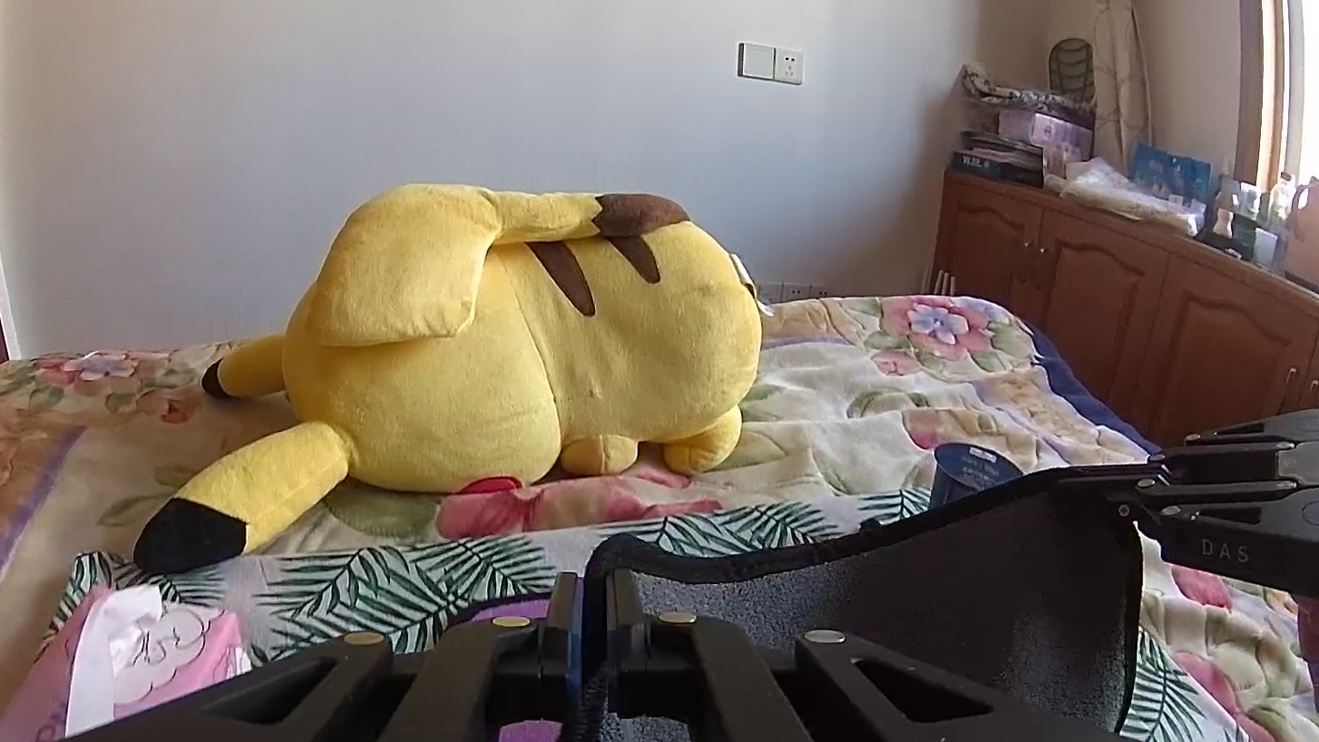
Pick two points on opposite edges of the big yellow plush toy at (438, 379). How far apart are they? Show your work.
True span ≈ 22.9 cm
Edge pixels: (401, 187), (460, 491)
Span in the image = √((460 − 401)² + (491 − 187)²) = 310 px
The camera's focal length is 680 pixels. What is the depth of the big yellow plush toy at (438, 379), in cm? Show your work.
Depth = focal length × true span / span in the image = 680 × 22.9 / 310 = 50.2 cm
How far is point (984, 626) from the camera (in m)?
0.200
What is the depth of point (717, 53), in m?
1.375
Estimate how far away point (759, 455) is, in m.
0.588
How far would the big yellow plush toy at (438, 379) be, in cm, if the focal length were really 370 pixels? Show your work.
Depth = focal length × true span / span in the image = 370 × 22.9 / 310 = 27.3 cm
